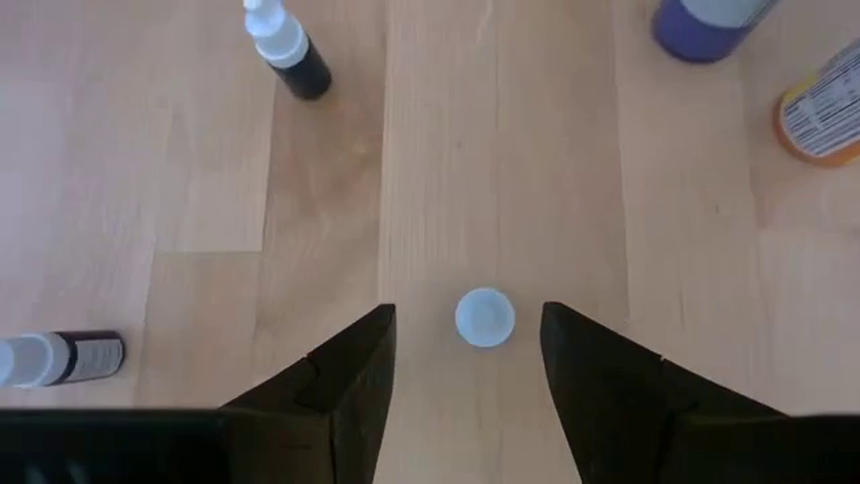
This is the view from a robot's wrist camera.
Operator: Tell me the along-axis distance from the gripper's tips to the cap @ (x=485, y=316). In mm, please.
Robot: 14
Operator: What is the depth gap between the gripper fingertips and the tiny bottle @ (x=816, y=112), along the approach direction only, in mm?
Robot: 53
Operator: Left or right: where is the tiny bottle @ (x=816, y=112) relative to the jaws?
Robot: right
